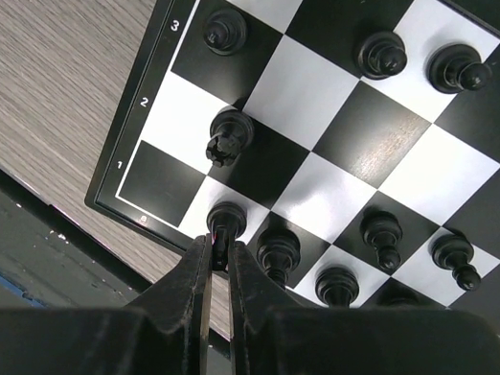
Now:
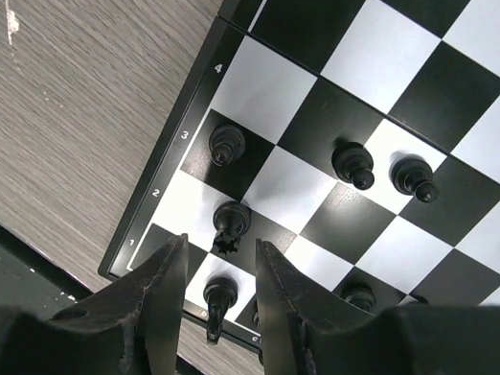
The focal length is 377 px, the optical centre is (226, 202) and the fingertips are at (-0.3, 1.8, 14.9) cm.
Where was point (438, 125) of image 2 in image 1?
out of view
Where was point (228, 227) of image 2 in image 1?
[226, 132]
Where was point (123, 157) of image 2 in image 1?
[109, 67]
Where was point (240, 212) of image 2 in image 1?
[242, 121]
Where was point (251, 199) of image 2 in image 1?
[255, 106]
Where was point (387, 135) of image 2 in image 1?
[424, 14]
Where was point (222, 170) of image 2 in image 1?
[220, 69]
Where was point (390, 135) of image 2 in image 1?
[428, 14]
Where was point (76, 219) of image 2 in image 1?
[61, 144]
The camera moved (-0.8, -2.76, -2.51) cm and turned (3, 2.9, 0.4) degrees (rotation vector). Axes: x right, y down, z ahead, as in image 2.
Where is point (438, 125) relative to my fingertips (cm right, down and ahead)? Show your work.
Same point in image 1: out of view, so can't triangulate
Depth by eye: about 14.8 cm
Right of the camera = (x - centre x) * depth / focal length = (438 - 226) * 14.8 / 377 = 8.3 cm
Down from the camera = (y - centre y) * depth / focal length = (125 - 202) * 14.8 / 377 = -3.0 cm
From the fingertips = (right, down, depth) - fingertips = (8.3, -3.0, 14.8) - (-0.3, 1.8, 14.9) = (8.6, -4.8, -0.1) cm
Between the fingers? no
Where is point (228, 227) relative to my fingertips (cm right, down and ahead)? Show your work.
Same point in image 1: (226, 132)
Lens distortion: small
Without the rotation = (226, 132) rotated by (-3, -2.9, -0.4) degrees = (207, 152)
Shift in y = 152 - 227 = -75 px
Pixels from centre = 152 - 202 = -50 px
Depth = (focal length * move down - pixels from centre * move ahead) / shift = (377 * (-2.76) - (-50) * (-2.51)) / (-75) = (-1040.52 - 125.5) / (-75) = -1166.02 / (-75) = 15.5 cm
Right of the camera = (x - centre x) * depth / focal length = (228 - 226) * 15.5 / 377 = 0.1 cm
Down from the camera = (y - centre y) * depth / focal length = (227 - 202) * 15.5 / 377 = 1.0 cm
From the fingertips = (right, down, depth) - fingertips = (0.1, 1.0, 15.5) - (-0.3, 1.8, 14.9) = (0.4, -0.8, 0.6) cm
Between the fingers? maybe
